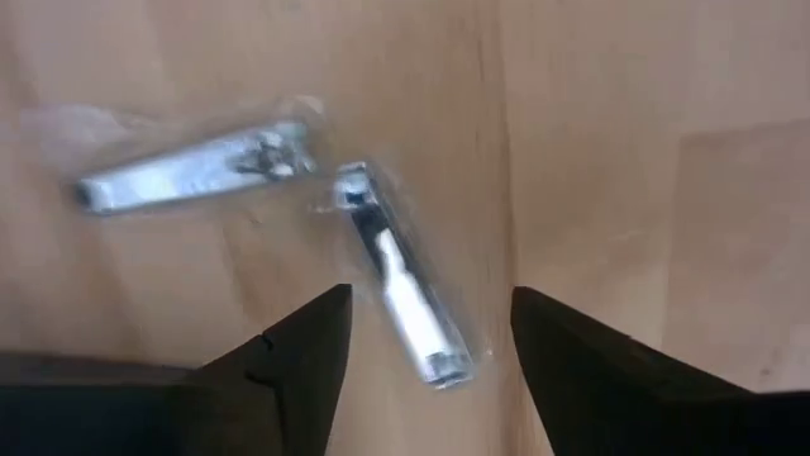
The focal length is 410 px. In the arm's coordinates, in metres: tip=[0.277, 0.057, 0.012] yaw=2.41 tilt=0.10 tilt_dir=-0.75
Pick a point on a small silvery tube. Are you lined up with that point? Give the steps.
Small silvery tube: pixel (425, 327)
Spot straight below the gripper: (442, 261)
Offset right in the picture ~ -0.005 m
Offset up in the picture ~ -0.025 m
Picture right, in the arm's axes = (cos(yaw), sin(yaw)) = (cos(2.41), sin(2.41)) = (-0.744, 0.668)
Picture up, in the arm's axes = (-sin(yaw), cos(yaw)) = (-0.668, -0.744)
Move = offset right * picture right + offset up * picture up = -0.005 * (-0.744, 0.668) + (-0.025) * (-0.668, -0.744) = (0.020, 0.015) m
New position = tip + move = (0.277, 0.057) + (0.020, 0.015) = (0.297, 0.072) m
Length of the move = sqrt(0.020**2 + 0.015**2) = 0.025 m
Lined up (within 0.02 m)? 0.025 >= 0.02, so no
